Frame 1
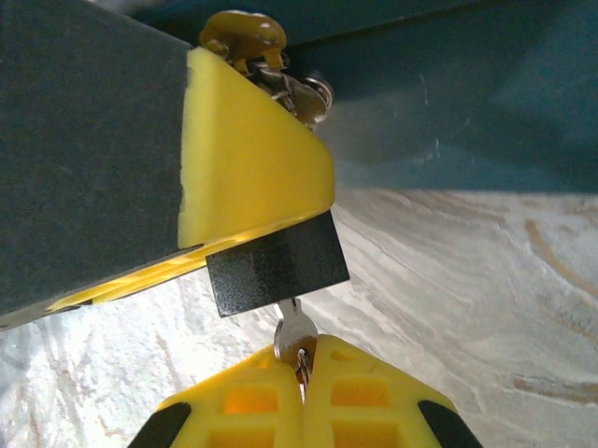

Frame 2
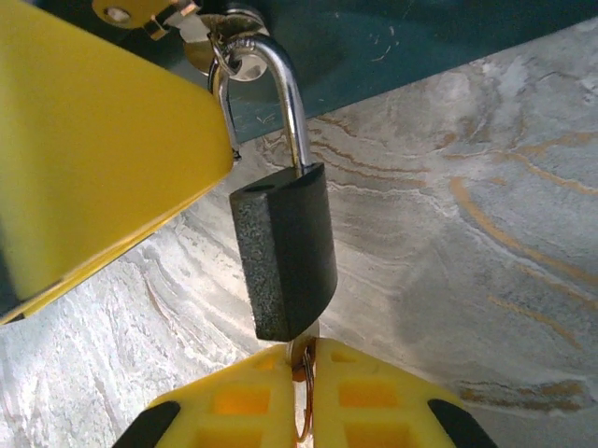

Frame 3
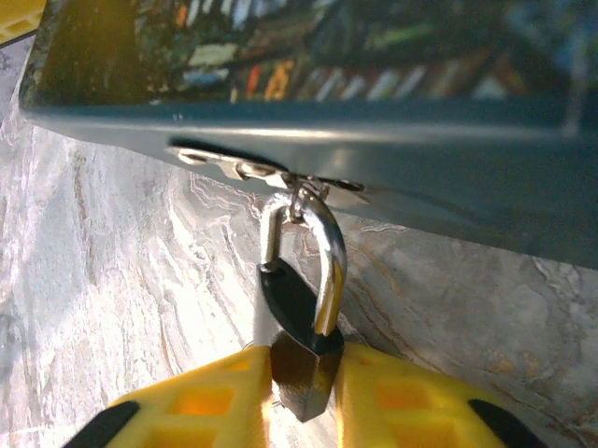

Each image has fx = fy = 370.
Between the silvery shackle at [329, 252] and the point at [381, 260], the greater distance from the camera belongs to the point at [381, 260].
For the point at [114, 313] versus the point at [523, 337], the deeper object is the point at [114, 313].
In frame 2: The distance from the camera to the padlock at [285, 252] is 6.9cm.
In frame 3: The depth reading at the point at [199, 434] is 5.9cm.
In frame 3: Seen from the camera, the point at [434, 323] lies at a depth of 9.1cm.
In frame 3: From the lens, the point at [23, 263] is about 30.6cm away.
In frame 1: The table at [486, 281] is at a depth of 11.9cm.
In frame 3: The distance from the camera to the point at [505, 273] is 8.4cm.
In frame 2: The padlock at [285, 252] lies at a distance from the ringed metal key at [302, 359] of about 3.0cm.
